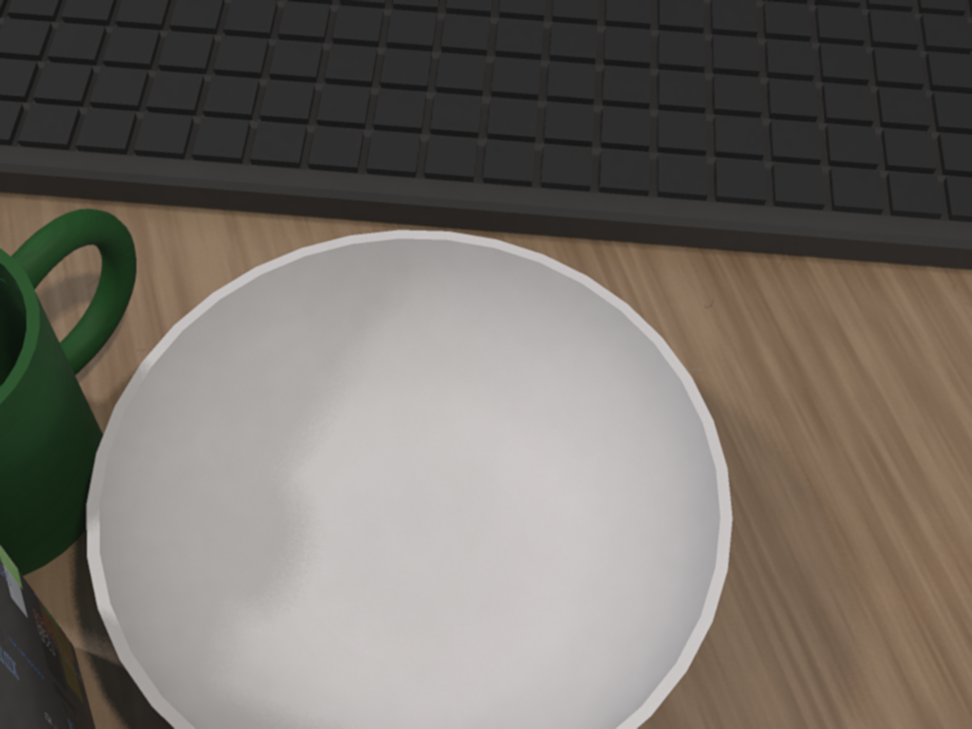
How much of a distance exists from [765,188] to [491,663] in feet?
0.589

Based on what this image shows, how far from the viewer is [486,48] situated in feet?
1.454

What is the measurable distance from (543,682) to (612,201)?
0.160 meters

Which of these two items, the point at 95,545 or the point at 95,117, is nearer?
the point at 95,545

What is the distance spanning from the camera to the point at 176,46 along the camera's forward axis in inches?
17.28

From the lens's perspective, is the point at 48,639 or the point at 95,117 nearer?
the point at 48,639

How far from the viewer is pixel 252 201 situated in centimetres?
41.8

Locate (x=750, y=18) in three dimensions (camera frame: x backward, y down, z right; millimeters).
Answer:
(-455, -124, 94)

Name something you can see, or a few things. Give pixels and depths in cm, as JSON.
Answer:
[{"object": "mug", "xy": [47, 387], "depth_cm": 31.6}]

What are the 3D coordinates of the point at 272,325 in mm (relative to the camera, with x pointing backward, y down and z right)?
(-365, -11, -61)

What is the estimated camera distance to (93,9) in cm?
44.7

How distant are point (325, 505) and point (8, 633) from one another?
0.117m

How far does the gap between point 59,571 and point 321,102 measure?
0.572 feet

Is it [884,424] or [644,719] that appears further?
[884,424]

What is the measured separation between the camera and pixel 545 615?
0.349 metres

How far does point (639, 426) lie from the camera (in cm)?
35.7

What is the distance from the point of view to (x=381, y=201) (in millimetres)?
413

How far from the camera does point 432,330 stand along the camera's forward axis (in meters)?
0.379
